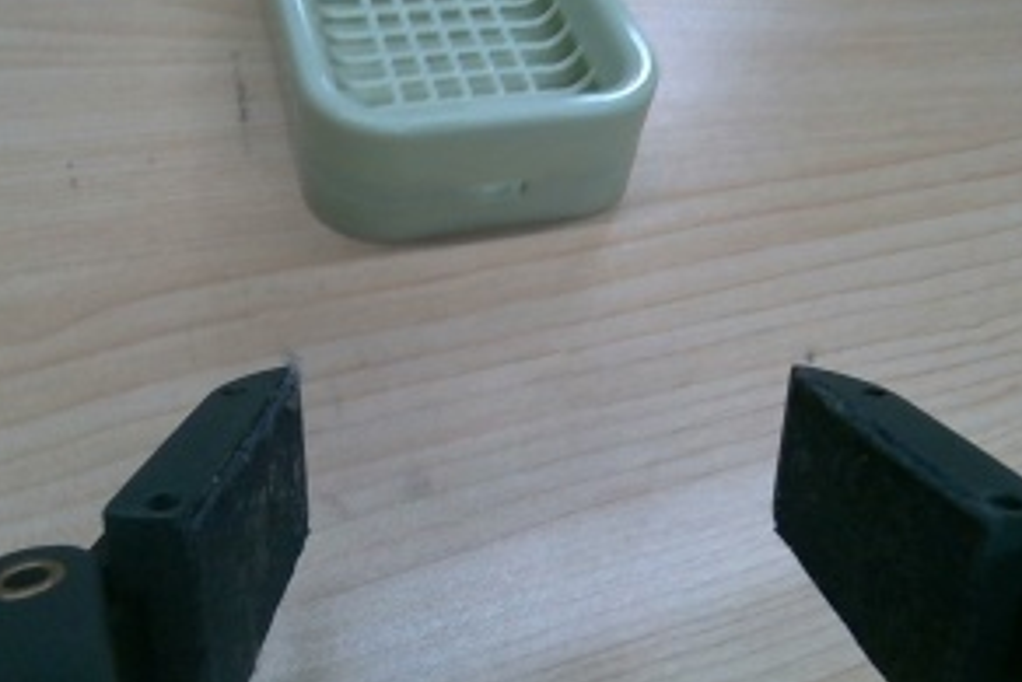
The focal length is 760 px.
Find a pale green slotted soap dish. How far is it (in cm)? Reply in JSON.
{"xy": [474, 75], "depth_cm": 19.3}
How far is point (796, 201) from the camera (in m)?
0.209
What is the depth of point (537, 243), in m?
0.190
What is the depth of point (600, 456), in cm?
16.1
